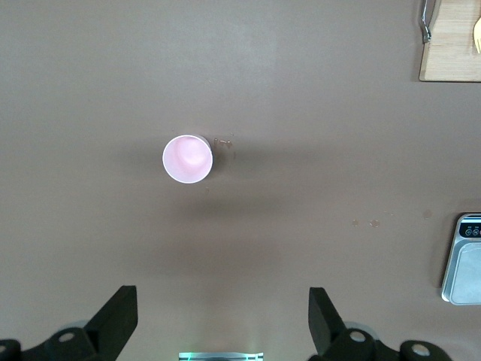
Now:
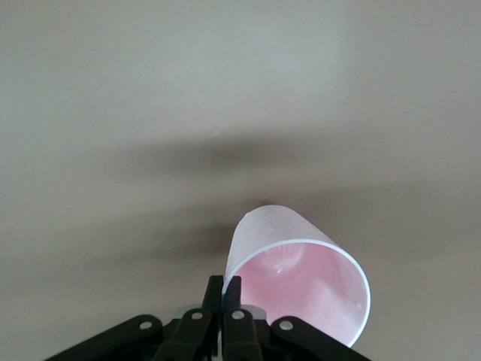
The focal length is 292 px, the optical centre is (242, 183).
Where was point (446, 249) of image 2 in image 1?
[319, 157]
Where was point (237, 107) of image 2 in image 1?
[220, 69]
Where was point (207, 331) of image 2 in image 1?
on the gripper
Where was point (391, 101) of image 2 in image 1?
[293, 75]
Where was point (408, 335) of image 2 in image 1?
[298, 204]
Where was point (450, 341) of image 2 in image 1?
[320, 211]
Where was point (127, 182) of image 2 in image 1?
[161, 100]
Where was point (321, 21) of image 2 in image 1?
[262, 33]
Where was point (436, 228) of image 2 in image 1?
[314, 144]
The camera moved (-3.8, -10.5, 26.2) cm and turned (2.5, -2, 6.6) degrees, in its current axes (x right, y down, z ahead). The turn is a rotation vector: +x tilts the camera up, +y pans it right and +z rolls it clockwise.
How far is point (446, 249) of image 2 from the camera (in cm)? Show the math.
Same point in image 1: (319, 157)
Lens distortion: small
Without the rotation = (319, 157) rotated by (-2.5, 2, -6.6) degrees = (327, 160)
Parallax in x = 327 − 446 = -119 px
Pixels from centre = 327 − 242 = 85 px
Depth = (focal length × move right − pixels from centre × move ahead) ÷ parallax = (292 × (-3.8) − 85 × 26.2) ÷ (-119) = (-1109.6 − 2227) ÷ (-119) = -3336.6 ÷ (-119) = 28.0 cm
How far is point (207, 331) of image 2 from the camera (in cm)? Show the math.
Same point in image 1: it moves with the camera, so can't triangulate
Depth by eye ≈ 10.9 cm
